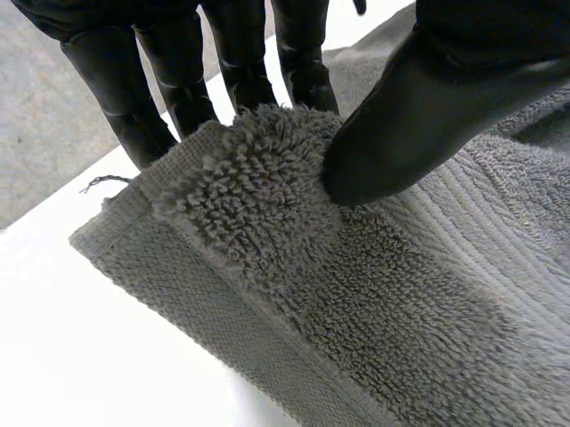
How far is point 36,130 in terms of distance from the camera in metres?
0.589

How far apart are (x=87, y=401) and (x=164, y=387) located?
71mm

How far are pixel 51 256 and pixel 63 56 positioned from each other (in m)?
0.348

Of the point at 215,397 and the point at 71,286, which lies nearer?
the point at 215,397

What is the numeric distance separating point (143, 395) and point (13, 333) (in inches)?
7.74

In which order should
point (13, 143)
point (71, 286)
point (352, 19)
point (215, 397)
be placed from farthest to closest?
point (352, 19) → point (13, 143) → point (71, 286) → point (215, 397)

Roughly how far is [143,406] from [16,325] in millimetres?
211

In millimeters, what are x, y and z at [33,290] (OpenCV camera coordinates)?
(-308, 90, 422)

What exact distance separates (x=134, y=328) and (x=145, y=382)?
5.9 centimetres

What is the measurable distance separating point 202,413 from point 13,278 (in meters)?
0.351

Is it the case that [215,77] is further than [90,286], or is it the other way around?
[215,77]

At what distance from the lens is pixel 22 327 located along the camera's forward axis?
0.380 metres

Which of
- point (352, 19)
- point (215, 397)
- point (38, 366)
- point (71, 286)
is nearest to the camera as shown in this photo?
point (215, 397)

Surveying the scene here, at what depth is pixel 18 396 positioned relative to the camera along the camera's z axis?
320mm

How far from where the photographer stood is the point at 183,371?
302 millimetres

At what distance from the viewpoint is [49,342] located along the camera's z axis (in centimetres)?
35.5

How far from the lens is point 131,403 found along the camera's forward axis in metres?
0.293

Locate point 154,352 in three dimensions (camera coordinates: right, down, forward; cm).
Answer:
(-12.1, 12.6, 32.0)

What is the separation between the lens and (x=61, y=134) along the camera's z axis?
2.009 ft

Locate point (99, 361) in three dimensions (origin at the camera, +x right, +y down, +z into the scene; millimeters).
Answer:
(-175, 137, 326)

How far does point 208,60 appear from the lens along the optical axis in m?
0.727

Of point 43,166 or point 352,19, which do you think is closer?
point 43,166

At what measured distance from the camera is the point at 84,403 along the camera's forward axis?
0.302m
